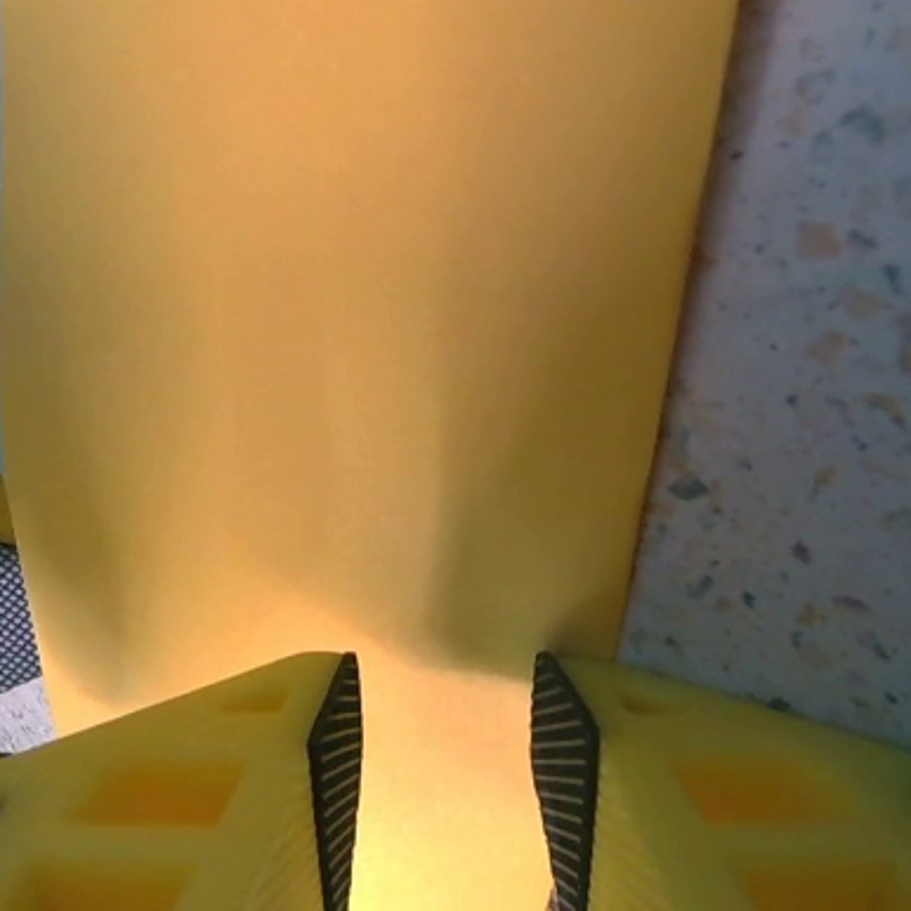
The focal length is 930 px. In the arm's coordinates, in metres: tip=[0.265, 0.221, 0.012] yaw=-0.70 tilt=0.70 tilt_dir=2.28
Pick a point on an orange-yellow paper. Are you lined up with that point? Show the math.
Orange-yellow paper: pixel (366, 48)
Where the gripper would land if lowered straight down: (481, 673)
Gap right in the picture: about -0.013 m
Gap up in the picture: about 0.062 m
Picture right, in the arm's axes = (cos(yaw), sin(yaw)) = (cos(-0.70), sin(-0.70)) = (0.765, -0.644)
Picture up, in the arm's axes = (-sin(yaw), cos(yaw)) = (0.644, 0.765)
Move = gap right * picture right + gap up * picture up = -0.013 * (0.765, -0.644) + 0.062 * (0.644, 0.765) = (0.030, 0.056) m
Goal = tip + move = (0.265, 0.221) + (0.030, 0.056) = (0.295, 0.277) m
Length of the move = sqrt(0.030^2 + 0.056^2) = 0.064 m
Lined up (within 0.02 m)? 0.064 >= 0.02, so no
